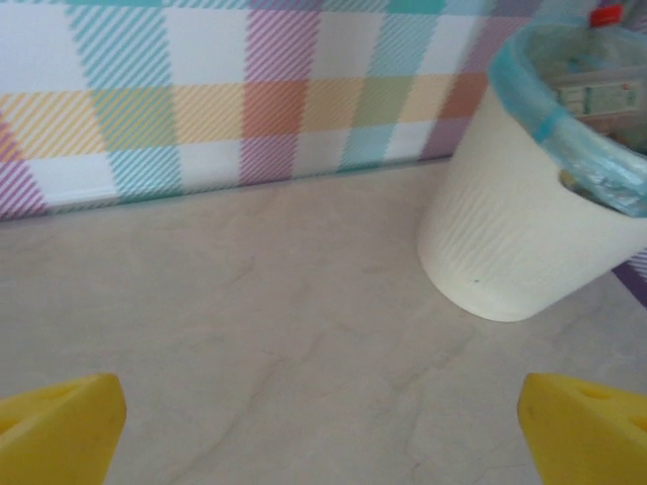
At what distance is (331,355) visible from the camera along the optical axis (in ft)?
1.57

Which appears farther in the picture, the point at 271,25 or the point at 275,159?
the point at 275,159

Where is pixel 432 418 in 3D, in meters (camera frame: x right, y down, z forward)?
(0.127, 0.204, 0.458)

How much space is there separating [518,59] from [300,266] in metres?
0.34

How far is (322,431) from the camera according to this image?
0.42 meters

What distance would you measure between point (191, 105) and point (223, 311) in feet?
0.85

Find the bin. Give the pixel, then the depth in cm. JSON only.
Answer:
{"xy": [507, 234], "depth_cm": 43.8}

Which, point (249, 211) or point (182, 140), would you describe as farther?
point (249, 211)

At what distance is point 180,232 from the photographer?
0.54m

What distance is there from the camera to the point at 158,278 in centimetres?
49.2

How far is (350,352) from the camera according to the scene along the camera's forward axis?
48.6cm

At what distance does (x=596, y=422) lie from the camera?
0.227 feet

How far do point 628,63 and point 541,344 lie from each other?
36.2 centimetres

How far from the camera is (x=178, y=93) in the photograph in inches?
18.60

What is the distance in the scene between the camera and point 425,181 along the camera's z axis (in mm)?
712

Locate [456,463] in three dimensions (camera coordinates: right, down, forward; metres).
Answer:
(0.146, 0.243, 0.434)

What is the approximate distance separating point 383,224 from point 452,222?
139mm

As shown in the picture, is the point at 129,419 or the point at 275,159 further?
the point at 275,159
